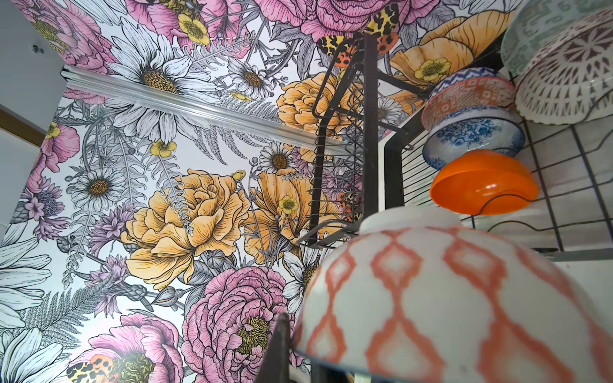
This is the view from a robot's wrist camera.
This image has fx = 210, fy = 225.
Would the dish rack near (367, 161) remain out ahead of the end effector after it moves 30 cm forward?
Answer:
no
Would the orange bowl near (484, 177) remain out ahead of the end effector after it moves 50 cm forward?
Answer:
no
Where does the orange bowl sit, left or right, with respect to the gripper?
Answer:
right
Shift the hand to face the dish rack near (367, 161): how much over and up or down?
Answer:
right 7.1 cm, up 1.7 cm
